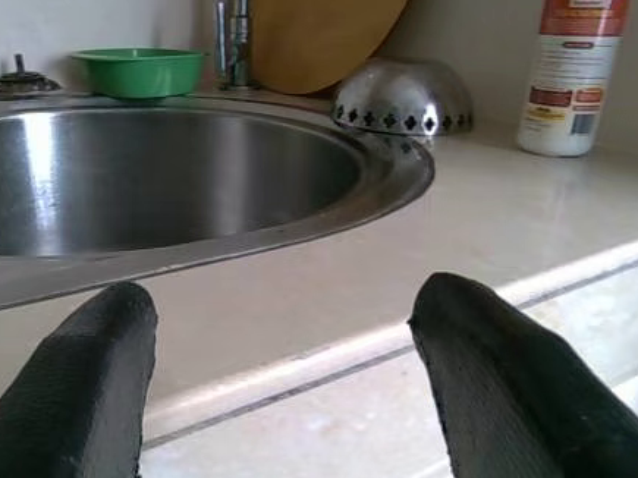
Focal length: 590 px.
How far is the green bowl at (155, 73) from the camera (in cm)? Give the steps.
True size ≈ 11.7 cm
Edge pixels: (87, 73), (200, 73)
Apparent size = 200 − 87 = 113 px
Depth = focal length × true size / apparent size = 590 × 11.7 / 113 = 61.1 cm
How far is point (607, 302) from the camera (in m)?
0.253
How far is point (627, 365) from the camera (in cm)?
28.9
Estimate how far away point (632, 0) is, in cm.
40.4
